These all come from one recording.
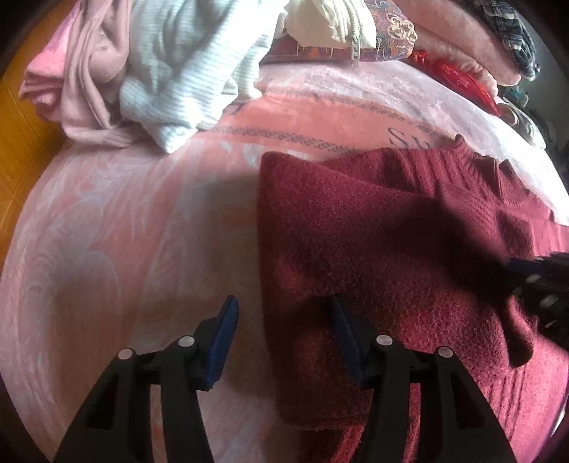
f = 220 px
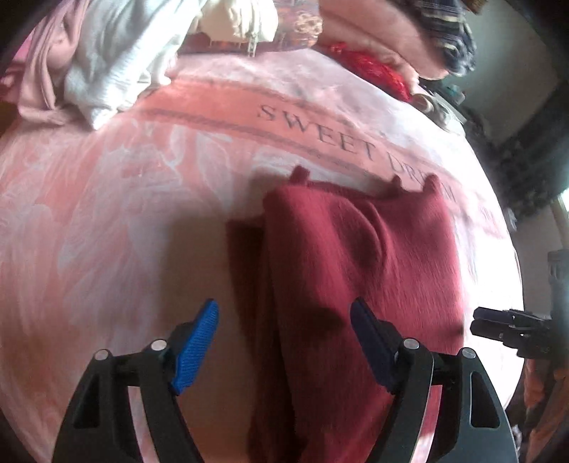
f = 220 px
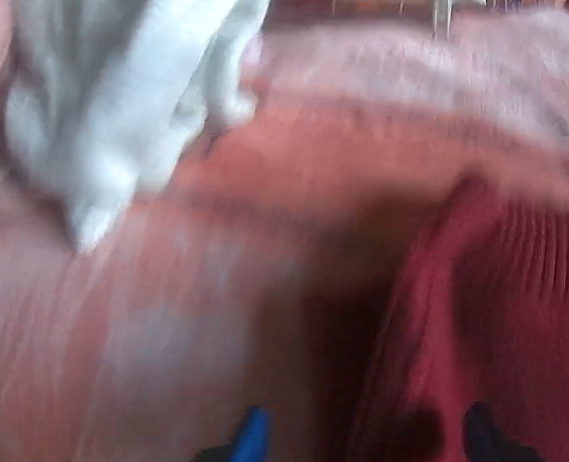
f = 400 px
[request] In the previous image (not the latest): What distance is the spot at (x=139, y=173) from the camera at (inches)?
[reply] 7.4
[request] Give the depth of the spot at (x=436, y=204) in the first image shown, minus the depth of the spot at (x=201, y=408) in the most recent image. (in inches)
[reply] -1.4
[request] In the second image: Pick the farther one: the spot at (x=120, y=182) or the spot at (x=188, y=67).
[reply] spot at (x=188, y=67)
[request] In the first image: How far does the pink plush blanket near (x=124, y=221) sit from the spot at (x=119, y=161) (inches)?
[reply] 4.4
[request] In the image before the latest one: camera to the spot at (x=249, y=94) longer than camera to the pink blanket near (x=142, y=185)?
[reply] Yes.
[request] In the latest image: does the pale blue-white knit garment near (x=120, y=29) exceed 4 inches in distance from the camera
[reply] Yes.
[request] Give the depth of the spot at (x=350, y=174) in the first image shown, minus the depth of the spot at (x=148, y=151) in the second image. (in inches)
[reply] -1.4
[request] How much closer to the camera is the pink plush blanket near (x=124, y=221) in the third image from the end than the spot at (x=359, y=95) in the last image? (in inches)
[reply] 4.1
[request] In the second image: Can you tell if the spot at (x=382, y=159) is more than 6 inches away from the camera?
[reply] Yes.
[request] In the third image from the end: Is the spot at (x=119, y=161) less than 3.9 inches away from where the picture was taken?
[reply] No.
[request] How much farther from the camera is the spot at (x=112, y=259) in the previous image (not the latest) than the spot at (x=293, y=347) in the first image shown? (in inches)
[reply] 1.7
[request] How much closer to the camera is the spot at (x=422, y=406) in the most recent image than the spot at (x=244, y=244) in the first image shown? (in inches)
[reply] 1.6
